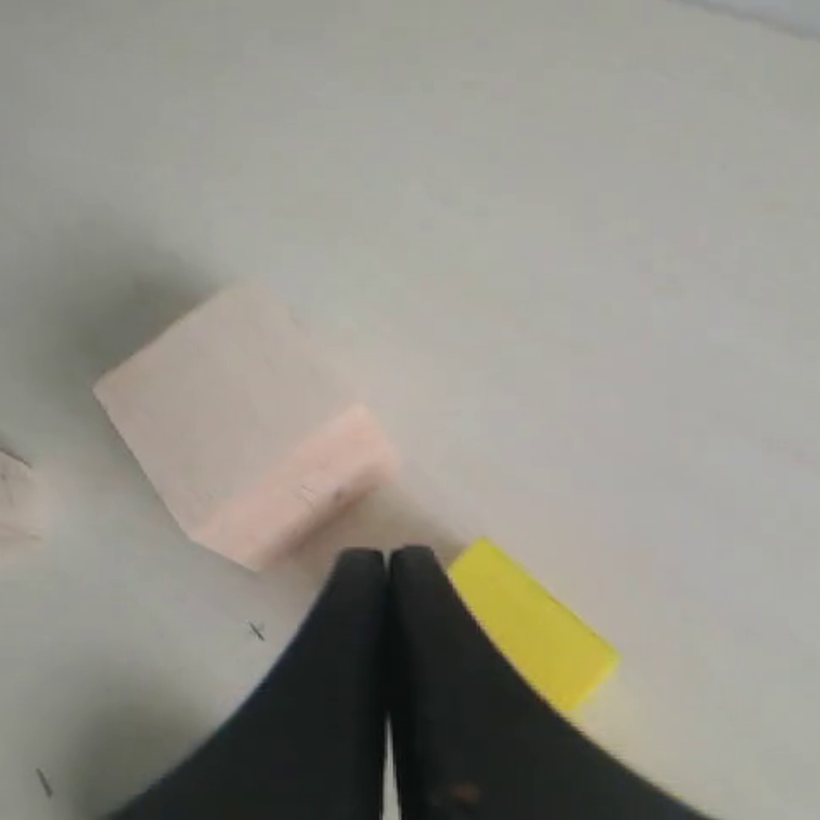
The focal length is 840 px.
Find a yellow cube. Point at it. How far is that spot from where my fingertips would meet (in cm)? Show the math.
Where the fingertips would meet: pixel (388, 614), depth ~ 12.0 cm
Yellow cube: pixel (552, 648), depth ~ 27.4 cm
Forward = object depth - fingertip depth = 27.4 - 12.0 = 15.4 cm
Right of the fingertips ~ 5.5 cm
Down from the fingertips ~ 5.4 cm
Distance = sqrt(forward**2 + right**2 + down**2) = sqrt(15.4**2 + 5.5**2 + 5.4**2) = 17.2 cm
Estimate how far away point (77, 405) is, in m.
0.432
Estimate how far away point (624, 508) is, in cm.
34.6
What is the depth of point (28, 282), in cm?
47.4
